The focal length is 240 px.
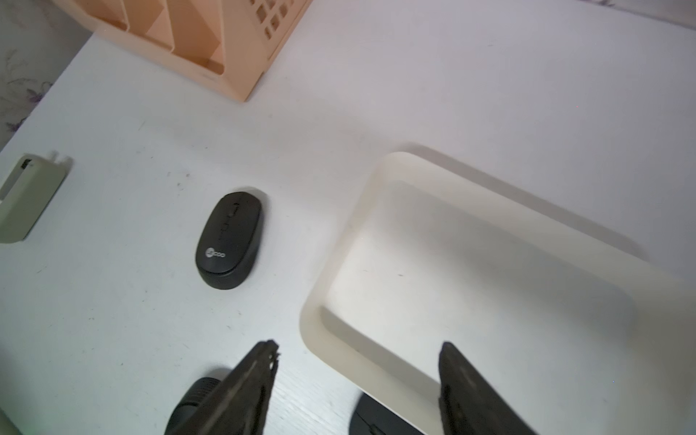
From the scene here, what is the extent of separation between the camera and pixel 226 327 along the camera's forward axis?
0.26 meters

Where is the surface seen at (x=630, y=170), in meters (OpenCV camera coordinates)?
(0.281, -0.042, 0.243)

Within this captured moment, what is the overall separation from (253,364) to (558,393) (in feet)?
0.86

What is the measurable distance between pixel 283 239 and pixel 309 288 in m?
0.06

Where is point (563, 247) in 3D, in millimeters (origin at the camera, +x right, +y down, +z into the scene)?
(203, 28, 233)

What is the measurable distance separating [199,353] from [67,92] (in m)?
0.42

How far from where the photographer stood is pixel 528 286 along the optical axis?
0.23 m

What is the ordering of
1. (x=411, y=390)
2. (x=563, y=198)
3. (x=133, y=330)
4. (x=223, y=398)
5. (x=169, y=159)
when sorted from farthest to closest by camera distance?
(x=169, y=159), (x=133, y=330), (x=563, y=198), (x=411, y=390), (x=223, y=398)

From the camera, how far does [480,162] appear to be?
0.862ft

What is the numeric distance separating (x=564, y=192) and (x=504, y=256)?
89 millimetres

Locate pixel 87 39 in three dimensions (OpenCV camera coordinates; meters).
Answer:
(-0.413, -0.259, 0.382)

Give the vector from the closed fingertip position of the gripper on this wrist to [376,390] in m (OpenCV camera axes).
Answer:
(0.024, 0.100, 0.130)

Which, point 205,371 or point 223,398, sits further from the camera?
point 205,371

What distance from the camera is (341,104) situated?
30.1 cm

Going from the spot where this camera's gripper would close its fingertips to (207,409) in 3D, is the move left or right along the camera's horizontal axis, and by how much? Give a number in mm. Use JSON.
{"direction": "left", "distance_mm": 39}

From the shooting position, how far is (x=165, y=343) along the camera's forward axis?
0.26m

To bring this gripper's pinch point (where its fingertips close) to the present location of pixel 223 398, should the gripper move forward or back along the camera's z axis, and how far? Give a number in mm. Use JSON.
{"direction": "back", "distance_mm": 26}

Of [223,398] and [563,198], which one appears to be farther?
[563,198]

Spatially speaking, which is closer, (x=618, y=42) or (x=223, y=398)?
(x=223, y=398)

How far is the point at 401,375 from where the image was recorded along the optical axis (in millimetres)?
225

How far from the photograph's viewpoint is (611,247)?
0.23m

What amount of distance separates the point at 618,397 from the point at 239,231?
0.36 m

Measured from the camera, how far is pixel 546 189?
9.76 inches

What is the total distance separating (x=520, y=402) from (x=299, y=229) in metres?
0.25

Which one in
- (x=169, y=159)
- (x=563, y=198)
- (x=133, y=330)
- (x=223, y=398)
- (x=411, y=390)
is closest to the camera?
(x=223, y=398)

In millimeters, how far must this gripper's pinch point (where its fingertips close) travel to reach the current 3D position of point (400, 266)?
160

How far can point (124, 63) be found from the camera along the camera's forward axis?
36.0 cm
